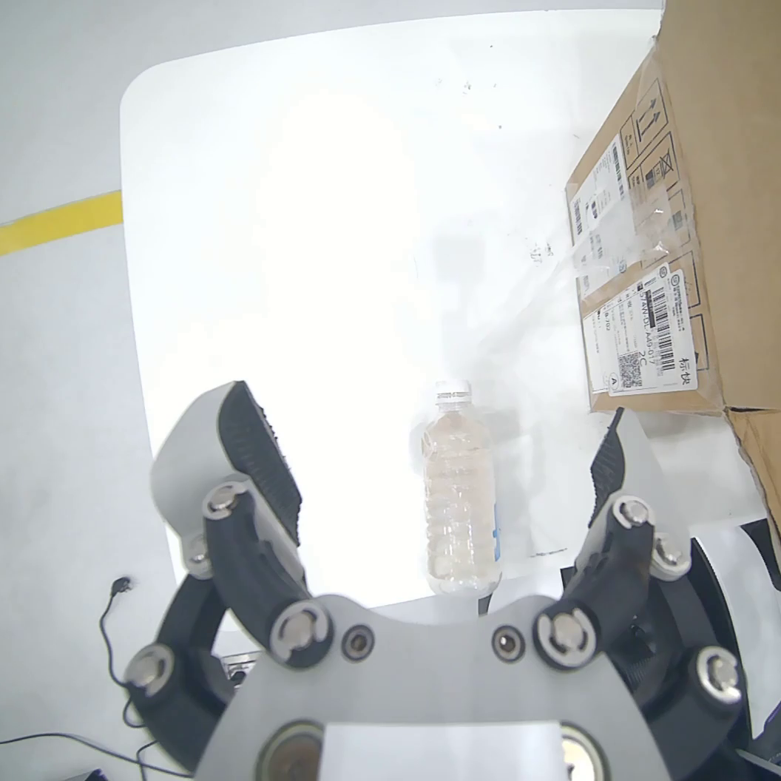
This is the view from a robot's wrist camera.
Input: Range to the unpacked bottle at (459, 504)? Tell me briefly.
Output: Around 283 mm.
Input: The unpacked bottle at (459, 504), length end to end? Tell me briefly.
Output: That's around 168 mm.
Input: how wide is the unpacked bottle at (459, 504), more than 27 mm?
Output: Yes.
